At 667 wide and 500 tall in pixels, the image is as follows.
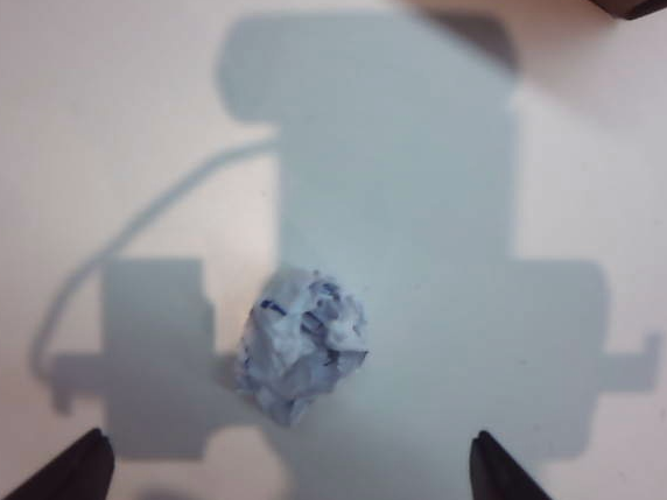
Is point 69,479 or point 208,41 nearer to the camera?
point 69,479

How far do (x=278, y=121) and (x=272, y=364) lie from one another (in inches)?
2.75

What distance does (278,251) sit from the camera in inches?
6.38

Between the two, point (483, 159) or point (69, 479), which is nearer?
point (69, 479)

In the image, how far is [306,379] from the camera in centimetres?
13.6

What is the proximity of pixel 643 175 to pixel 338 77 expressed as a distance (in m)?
0.096

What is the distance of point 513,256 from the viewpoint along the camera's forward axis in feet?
0.533

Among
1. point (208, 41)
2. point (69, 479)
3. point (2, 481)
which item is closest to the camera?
point (69, 479)

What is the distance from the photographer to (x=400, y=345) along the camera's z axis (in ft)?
0.547

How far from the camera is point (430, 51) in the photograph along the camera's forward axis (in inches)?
6.03

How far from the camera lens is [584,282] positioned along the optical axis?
0.537 ft

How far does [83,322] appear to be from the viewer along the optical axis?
0.165 meters

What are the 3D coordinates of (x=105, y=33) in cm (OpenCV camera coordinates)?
(-6.5, -6.2, 15.2)

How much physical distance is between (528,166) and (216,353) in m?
0.112

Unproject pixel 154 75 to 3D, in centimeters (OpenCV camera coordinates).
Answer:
(-5.2, -5.0, 15.4)

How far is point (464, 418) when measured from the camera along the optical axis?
17.0 cm

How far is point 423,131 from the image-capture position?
0.157m

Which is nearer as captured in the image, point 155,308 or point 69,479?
point 69,479

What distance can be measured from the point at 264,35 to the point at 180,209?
56mm

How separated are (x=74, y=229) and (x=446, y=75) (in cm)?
11.9

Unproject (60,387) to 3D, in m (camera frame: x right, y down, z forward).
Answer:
(-0.085, 0.043, 0.168)

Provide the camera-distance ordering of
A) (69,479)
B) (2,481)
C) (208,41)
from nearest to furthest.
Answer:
(69,479)
(208,41)
(2,481)

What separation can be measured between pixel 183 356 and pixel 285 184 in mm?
62
